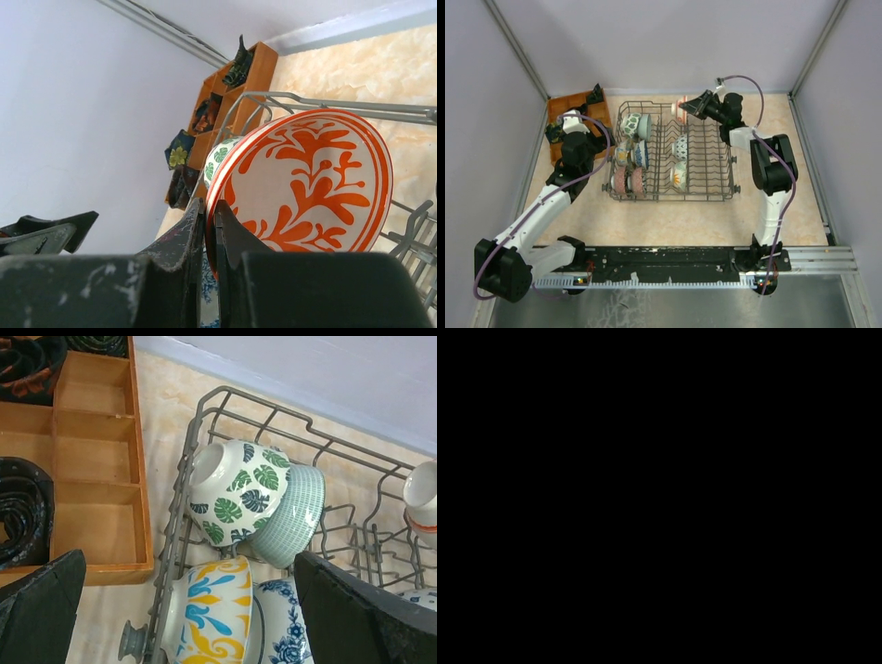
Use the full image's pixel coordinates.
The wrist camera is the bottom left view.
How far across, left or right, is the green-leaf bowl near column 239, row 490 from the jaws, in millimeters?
43 millimeters right
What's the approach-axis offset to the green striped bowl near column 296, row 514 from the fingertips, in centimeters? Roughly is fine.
Approximately 13 centimeters
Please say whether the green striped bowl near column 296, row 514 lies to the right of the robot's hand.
Yep
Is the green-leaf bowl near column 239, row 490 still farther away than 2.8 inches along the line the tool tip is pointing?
Yep
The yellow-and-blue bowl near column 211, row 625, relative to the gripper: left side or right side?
Right
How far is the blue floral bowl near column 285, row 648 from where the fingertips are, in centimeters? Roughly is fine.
Approximately 16 centimeters
